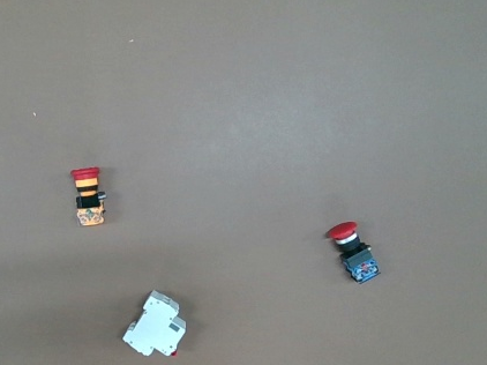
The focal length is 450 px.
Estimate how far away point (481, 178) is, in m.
0.600
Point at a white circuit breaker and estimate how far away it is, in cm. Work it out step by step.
Position in the image: (155, 327)
Opposite edges: (142, 353), (175, 302)
Span in pixels = √((175 - 142)² + (353 - 302)²) = 61 px
Actual span ≈ 8.3 cm
Depth = focal length · actual span / span in pixels = 450 · 8.3 / 61 = 61.2 cm
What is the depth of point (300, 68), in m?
0.596
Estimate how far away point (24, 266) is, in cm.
63.8
